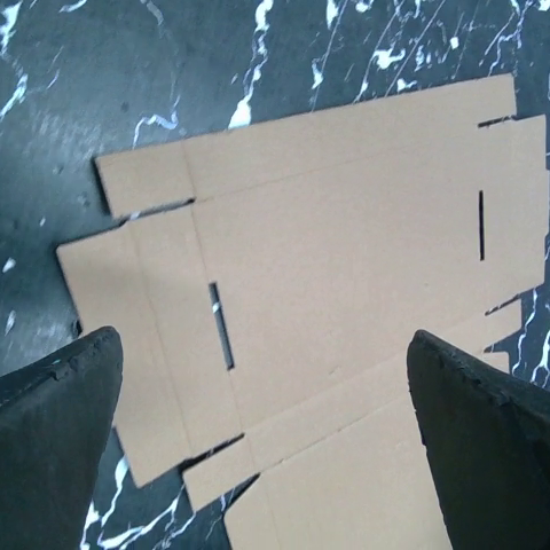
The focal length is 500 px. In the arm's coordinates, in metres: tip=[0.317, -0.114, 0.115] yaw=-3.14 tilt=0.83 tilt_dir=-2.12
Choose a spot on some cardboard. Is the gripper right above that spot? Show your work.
Cardboard: pixel (359, 229)
Where the gripper would land: (160, 280)
Error right in the image ≈ 0.117 m
Error up in the image ≈ 0.019 m
Image right, in the arm's axes = (cos(yaw), sin(yaw)) = (cos(-3.14), sin(-3.14)) = (-1.000, -0.002)
Image up, in the arm's axes = (-sin(yaw), cos(yaw)) = (0.002, -1.000)
Move = error right × image right + error up × image up = 0.117 × (-1.000, -0.002) + 0.019 × (0.002, -1.000) = (-0.117, -0.019) m
New position = tip + move = (0.317, -0.114) + (-0.117, -0.019) = (0.200, -0.133) m
Distance to move = √((-0.117)² + (-0.019)²) = 0.119 m
Lined up (within 0.02 m)? 0.119 ≥ 0.02, so no
